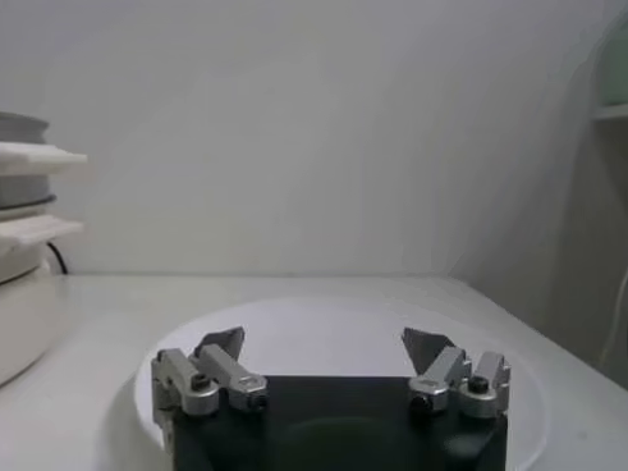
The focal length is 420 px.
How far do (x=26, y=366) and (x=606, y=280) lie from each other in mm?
880

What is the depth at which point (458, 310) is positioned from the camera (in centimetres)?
56.6

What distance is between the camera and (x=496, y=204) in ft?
2.330

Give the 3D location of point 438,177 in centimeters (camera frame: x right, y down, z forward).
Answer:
(20.3, -9.5, 69.1)

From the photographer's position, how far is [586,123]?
0.696 metres

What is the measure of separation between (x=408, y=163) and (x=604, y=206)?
360 millimetres

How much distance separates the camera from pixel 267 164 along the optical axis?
660mm

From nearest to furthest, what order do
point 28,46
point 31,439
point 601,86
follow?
point 31,439
point 28,46
point 601,86

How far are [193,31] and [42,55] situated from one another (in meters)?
0.227

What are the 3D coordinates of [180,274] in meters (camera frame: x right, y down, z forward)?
(-0.217, 0.064, 0.678)

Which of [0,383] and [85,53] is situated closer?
[0,383]

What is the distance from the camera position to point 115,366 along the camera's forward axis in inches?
15.25

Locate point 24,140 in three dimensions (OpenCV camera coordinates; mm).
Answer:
(-240, -79, 341)

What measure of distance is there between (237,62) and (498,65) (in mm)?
406

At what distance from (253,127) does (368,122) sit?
0.591 ft

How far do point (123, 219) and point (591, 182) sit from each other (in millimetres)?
781

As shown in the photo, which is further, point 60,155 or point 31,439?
point 60,155

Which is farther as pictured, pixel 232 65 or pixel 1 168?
pixel 232 65

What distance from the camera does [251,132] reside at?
0.648 meters

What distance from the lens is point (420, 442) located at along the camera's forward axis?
0.424ft

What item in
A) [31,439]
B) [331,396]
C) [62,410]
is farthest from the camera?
[62,410]

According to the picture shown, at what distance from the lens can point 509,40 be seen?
0.655m

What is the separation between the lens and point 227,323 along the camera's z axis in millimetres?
427
